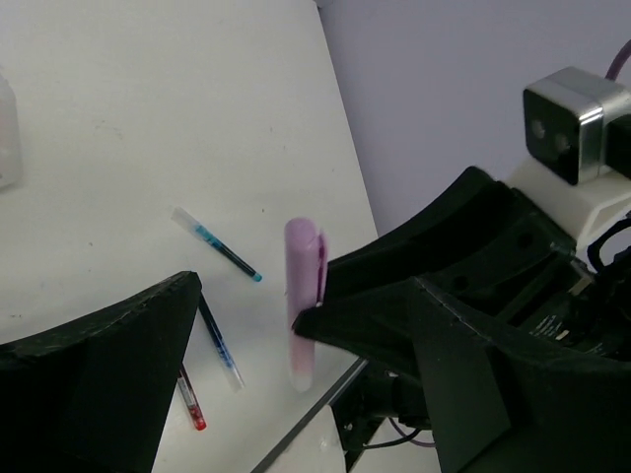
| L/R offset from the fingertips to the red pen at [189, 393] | 11.6 cm left. |
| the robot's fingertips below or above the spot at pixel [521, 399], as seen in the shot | Above. |
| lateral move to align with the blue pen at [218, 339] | 9.9 cm left. |
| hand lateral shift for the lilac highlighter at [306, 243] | 0.2 cm right. |
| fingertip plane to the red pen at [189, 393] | 3.9 cm. |
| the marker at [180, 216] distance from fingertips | 29.7 cm. |
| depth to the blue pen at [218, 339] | 41.4 cm. |
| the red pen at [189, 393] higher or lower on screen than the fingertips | Lower. |
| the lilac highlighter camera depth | 16.5 cm. |
